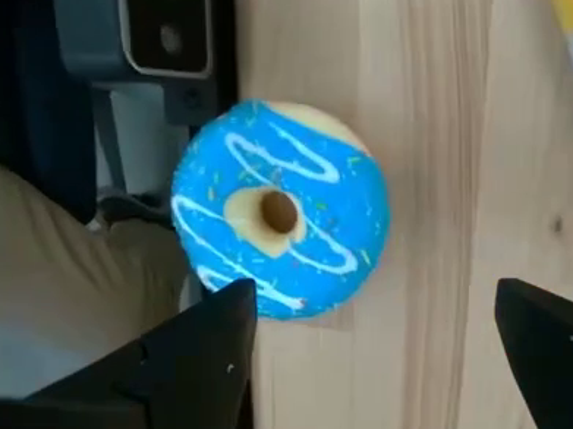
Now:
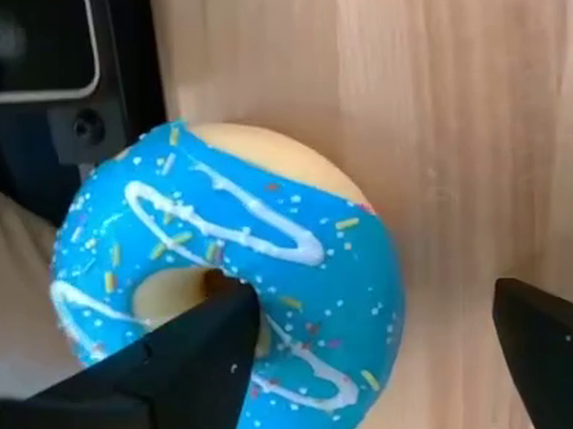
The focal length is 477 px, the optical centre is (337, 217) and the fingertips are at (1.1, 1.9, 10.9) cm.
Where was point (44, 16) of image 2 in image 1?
[188, 29]
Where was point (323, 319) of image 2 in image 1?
[338, 216]
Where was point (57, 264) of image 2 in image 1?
[178, 184]
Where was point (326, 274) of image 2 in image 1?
[340, 189]
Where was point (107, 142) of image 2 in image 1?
[203, 112]
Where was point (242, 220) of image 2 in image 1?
[293, 156]
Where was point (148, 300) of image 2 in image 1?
[232, 208]
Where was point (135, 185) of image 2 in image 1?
[231, 134]
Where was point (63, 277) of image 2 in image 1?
[182, 191]
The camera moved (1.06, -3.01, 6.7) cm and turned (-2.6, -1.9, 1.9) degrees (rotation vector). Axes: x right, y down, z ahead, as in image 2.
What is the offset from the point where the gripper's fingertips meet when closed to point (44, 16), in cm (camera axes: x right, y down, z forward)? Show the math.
In image 1: (188, 29)
Lens distortion: small
Corrected for the turn = (188, 29) rotated by (2.6, 1.9, -1.9) degrees = (196, 10)
Disparity in x = 196 − 44 = 152 px
Pixels from centre = 196 − 337 = -141 px
Depth = (focal length × move right − pixels from centre × move ahead) ÷ disparity = (477 × 1.06 − (-141) × 6.7) ÷ 152 = (505.62 − (-944.7)) ÷ 152 = 1450.32 ÷ 152 = 9.5 cm
Right of the camera = (x − centre x) × depth ÷ focal length = (44 − 337) × 9.5 ÷ 477 = -5.8 cm
Down from the camera = (y − centre y) × depth ÷ focal length = (16 − 217) × 9.5 ÷ 477 = -4.0 cm
Offset = (right, down, depth) − fingertips = (-5.8, -4.0, 9.5) − (1.1, 1.9, 10.9) = (-6.9, -5.9, -1.4) cm
Between the fingers? no
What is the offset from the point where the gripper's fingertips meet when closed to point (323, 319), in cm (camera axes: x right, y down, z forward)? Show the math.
In image 1: (338, 216)
Lens distortion: small
Corrected for the turn = (338, 216) rotated by (2.6, 1.9, -1.9) degrees = (353, 194)
Disparity in y = 194 − 319 = -125 px
Pixels from centre = 194 − 217 = -23 px
Depth = (focal length × move down − pixels from centre × move ahead) ÷ disparity = (477 × (-3.01) − (-23) × 6.7) ÷ (-125) = (-1435.77 − (-154.1)) ÷ (-125) = -1281.67 ÷ (-125) = 10.3 cm
Right of the camera = (x − centre x) × depth ÷ focal length = (323 − 337) × 10.3 ÷ 477 = -0.3 cm
Down from the camera = (y − centre y) × depth ÷ focal length = (319 − 217) × 10.3 ÷ 477 = 2.2 cm
Offset = (right, down, depth) − fingertips = (-0.3, 2.2, 10.3) − (1.1, 1.9, 10.9) = (-1.4, 0.3, -0.6) cm
Between the fingers? yes
